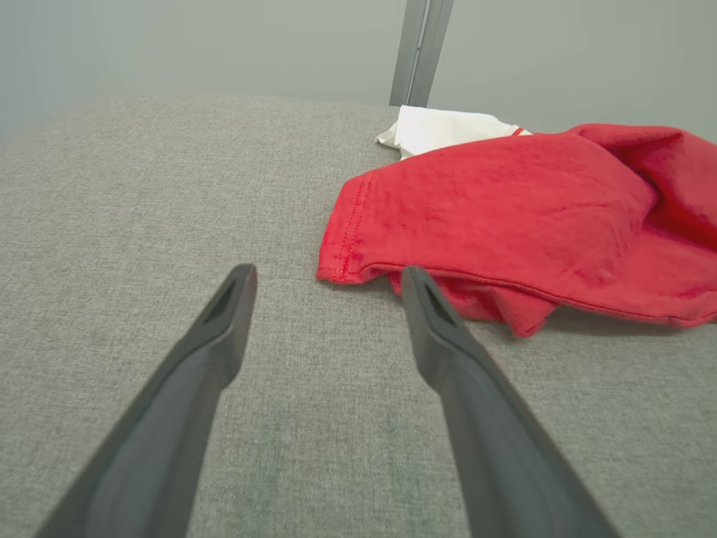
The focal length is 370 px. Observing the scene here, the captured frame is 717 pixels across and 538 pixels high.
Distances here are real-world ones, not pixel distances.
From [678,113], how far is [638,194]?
73.5 cm

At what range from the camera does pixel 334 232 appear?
0.201m

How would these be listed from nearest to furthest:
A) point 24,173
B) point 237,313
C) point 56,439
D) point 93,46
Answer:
point 237,313, point 56,439, point 24,173, point 93,46

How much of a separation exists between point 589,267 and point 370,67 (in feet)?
1.998

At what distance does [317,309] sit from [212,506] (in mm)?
91

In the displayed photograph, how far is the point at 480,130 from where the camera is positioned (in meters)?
0.276

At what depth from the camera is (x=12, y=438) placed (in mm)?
123

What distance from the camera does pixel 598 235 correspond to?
7.58 inches

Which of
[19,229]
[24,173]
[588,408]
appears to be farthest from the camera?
[24,173]

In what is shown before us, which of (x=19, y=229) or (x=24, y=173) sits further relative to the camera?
(x=24, y=173)

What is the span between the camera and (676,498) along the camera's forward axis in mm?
151

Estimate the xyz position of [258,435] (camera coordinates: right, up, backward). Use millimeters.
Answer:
(-39, -65, -141)

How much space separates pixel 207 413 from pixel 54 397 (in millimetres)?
116

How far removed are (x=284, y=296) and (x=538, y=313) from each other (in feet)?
0.387

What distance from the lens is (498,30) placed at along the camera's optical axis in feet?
2.054

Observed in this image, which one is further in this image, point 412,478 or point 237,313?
point 412,478

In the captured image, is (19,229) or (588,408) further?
(19,229)

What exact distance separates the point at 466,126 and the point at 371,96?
48.1cm

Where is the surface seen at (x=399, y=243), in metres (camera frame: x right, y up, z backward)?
(0.020, 0.013, -0.184)

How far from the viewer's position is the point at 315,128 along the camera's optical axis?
0.323 meters

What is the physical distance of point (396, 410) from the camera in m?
0.156

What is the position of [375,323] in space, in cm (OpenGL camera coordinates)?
(0.8, -2.6, -18.0)

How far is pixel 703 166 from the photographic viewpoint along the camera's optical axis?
0.232 metres
